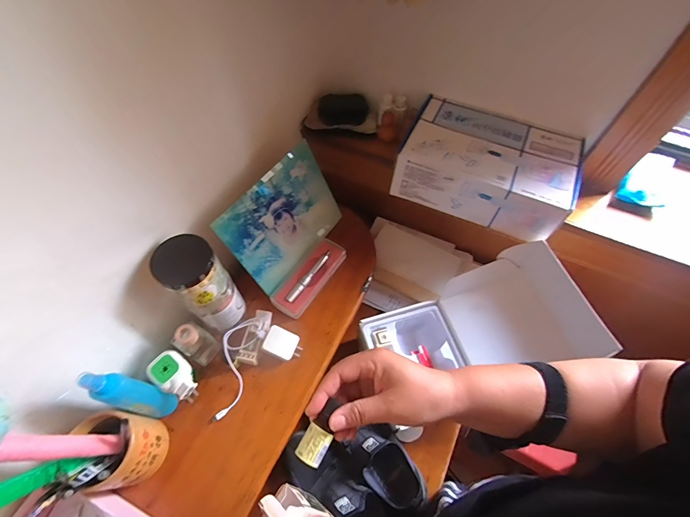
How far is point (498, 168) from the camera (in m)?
0.622
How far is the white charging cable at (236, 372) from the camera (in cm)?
57.8
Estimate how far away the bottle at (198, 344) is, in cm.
57.5
